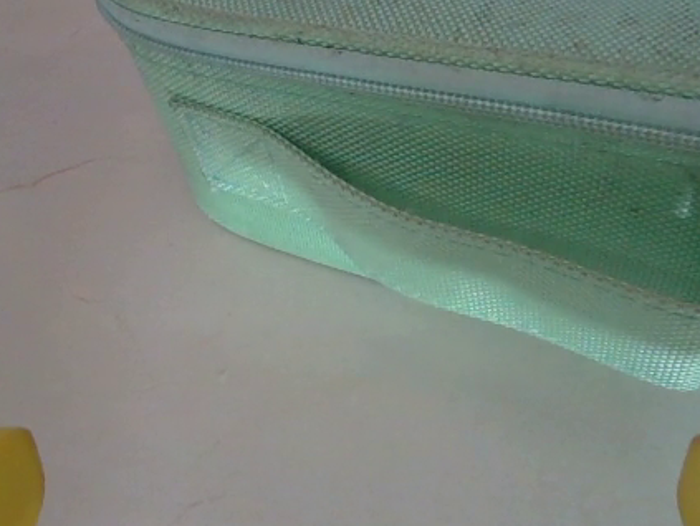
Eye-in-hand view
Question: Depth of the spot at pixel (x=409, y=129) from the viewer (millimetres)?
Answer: 134 mm

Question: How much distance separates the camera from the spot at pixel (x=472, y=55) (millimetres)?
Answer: 120 mm

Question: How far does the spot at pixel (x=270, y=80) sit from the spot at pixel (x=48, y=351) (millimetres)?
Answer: 120 mm

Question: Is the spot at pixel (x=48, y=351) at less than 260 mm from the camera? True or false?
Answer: true

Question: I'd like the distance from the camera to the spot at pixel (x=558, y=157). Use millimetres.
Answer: 123 mm

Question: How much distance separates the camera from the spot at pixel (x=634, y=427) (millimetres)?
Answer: 164 mm

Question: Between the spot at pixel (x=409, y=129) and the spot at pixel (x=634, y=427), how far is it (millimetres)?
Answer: 96 mm

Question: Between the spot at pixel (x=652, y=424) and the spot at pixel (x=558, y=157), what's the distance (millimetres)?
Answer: 81 mm

